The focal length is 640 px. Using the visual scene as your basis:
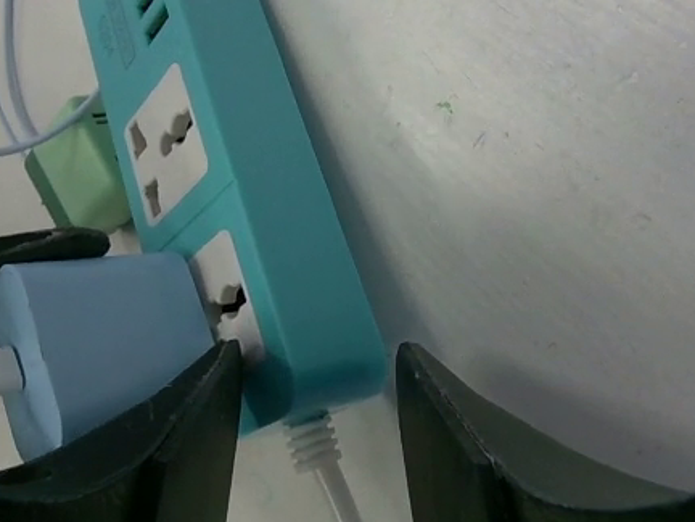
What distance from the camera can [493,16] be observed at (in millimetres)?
151

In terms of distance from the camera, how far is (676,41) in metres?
0.13

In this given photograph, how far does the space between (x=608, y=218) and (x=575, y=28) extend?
4.2 centimetres

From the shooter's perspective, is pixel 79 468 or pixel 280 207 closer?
pixel 79 468

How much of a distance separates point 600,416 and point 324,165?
0.10 metres

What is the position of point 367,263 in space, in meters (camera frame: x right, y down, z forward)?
(0.006, 0.001, 0.183)

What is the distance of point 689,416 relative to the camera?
0.442ft

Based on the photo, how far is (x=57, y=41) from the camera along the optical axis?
276mm

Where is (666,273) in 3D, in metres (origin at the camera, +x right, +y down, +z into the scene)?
(0.067, 0.003, 0.134)

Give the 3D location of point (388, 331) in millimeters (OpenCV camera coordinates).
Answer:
(12, 20, 181)

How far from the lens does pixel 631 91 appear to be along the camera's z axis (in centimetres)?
13.4

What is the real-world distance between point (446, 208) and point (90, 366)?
94mm

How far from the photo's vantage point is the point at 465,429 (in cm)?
9.2

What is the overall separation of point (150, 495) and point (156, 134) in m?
0.12

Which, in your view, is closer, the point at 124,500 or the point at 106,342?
the point at 124,500

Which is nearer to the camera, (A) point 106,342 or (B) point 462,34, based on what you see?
(A) point 106,342

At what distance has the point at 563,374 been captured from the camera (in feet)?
0.49

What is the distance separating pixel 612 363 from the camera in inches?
5.64

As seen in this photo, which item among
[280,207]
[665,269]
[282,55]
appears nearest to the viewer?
[665,269]

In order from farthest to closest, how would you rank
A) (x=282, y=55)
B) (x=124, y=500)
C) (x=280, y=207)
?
(x=282, y=55), (x=280, y=207), (x=124, y=500)

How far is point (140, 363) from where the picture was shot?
0.452 feet

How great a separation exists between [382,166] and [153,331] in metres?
0.08

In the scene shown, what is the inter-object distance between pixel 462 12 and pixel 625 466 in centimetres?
11.3
